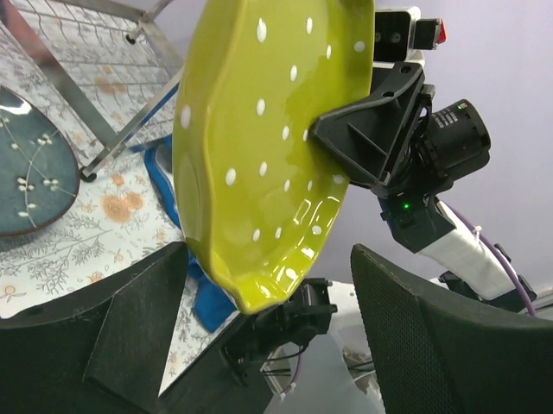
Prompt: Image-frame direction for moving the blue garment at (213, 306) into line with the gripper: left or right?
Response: Right

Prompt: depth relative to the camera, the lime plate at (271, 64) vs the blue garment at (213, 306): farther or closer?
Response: Closer

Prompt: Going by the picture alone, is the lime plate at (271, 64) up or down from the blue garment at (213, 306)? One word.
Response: Up

